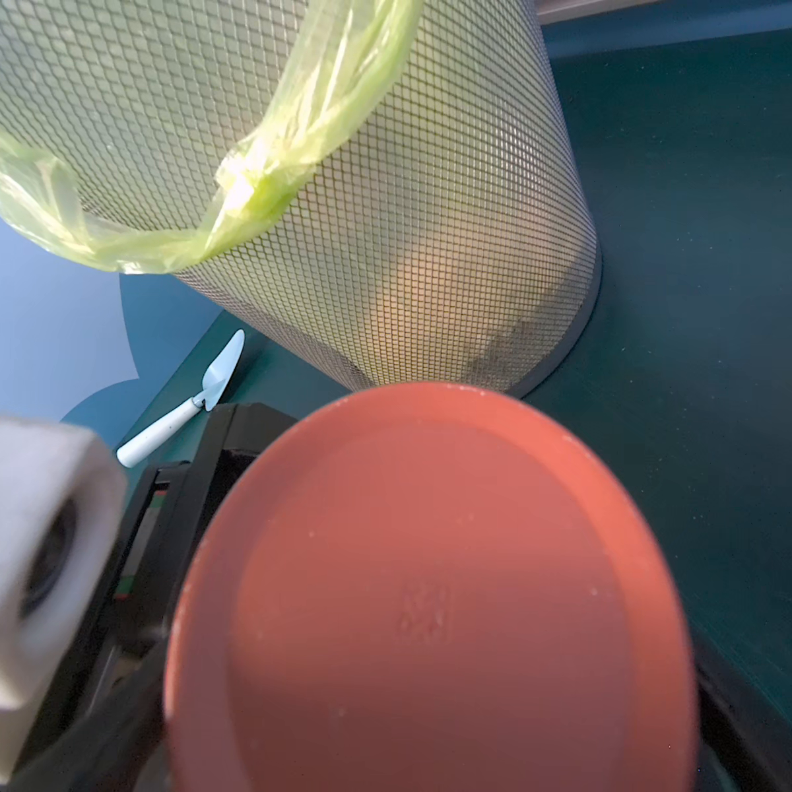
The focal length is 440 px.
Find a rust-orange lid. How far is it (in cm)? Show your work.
Location: (432, 622)
Edges: (184, 587), (674, 587)
Apparent size = 674 - 184 = 490 px
Actual size ≈ 7.5 cm
Distance = focal length * actual size / apparent size = 440 * 7.5 / 490 = 6.7 cm
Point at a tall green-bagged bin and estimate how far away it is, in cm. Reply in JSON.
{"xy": [322, 155], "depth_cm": 13.8}
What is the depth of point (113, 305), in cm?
59.7
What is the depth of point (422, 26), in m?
0.15
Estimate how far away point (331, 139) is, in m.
0.13
